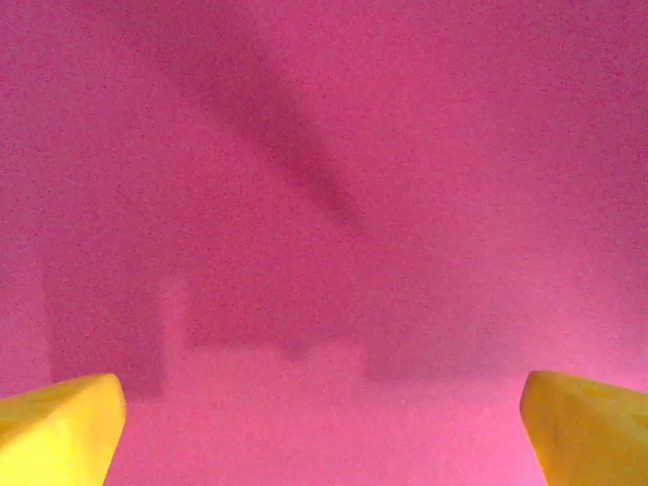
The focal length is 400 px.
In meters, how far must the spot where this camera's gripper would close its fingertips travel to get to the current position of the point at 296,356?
0.01

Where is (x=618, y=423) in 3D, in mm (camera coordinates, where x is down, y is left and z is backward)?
(30, -51, -66)

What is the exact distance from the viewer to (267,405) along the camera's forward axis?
0.11 m

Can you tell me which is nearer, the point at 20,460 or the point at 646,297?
the point at 20,460

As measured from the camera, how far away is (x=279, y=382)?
0.348 ft

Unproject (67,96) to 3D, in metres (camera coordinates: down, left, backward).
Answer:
(-0.034, 0.058, -0.091)

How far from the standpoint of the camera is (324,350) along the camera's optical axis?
105mm

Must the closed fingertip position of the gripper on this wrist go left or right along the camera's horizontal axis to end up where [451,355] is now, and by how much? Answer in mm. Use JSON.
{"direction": "right", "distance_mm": 35}

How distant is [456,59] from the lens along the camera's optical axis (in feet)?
0.30

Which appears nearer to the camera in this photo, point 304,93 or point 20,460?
point 20,460

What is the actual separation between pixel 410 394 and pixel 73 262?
94mm

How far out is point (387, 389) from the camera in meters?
0.11

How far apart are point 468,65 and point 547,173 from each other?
3.3cm

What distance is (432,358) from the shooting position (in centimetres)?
10.6

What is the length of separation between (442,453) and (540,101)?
96mm

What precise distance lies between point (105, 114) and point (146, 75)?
0.01 meters

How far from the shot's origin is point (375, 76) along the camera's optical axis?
0.09 meters

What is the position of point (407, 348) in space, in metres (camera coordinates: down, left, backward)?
(0.028, -0.024, -0.105)

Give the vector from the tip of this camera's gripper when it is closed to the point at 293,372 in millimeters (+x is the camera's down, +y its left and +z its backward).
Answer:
(-1, 7, -13)

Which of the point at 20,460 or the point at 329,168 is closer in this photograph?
the point at 20,460

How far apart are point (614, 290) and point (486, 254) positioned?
3.6cm

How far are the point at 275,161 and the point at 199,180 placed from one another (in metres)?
0.02

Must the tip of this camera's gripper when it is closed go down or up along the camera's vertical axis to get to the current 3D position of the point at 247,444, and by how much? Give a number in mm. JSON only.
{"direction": "down", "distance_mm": 20}

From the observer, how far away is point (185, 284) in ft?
0.33

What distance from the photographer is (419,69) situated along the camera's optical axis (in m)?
0.09
